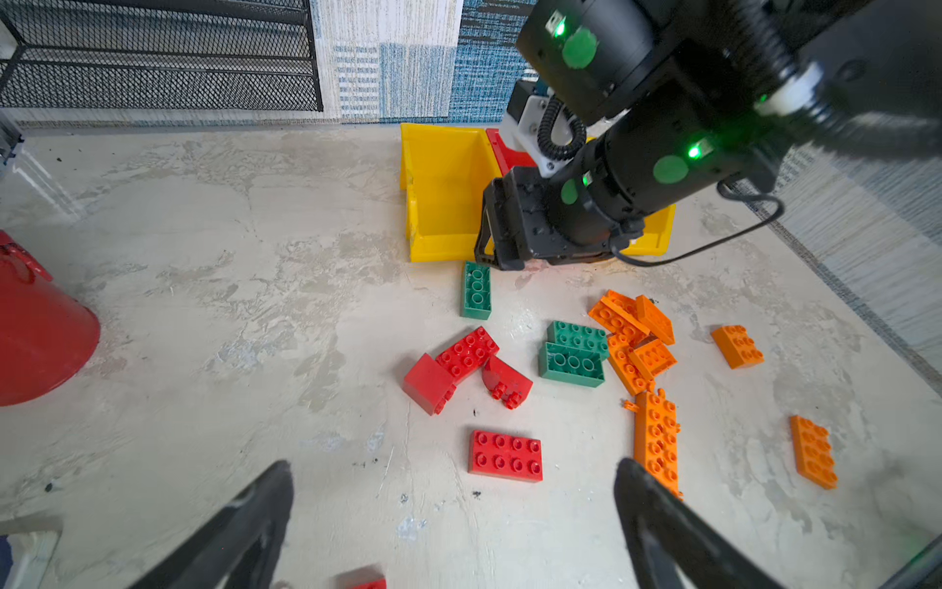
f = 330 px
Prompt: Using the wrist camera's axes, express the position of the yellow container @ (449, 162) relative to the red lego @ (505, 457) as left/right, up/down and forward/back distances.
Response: left by 5.1 centimeters; up by 31.3 centimeters; forward by 19.7 centimeters

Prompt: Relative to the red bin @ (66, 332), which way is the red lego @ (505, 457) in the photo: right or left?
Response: right

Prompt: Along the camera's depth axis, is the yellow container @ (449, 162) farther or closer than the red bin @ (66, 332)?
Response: farther

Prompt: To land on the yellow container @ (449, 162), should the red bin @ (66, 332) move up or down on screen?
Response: up

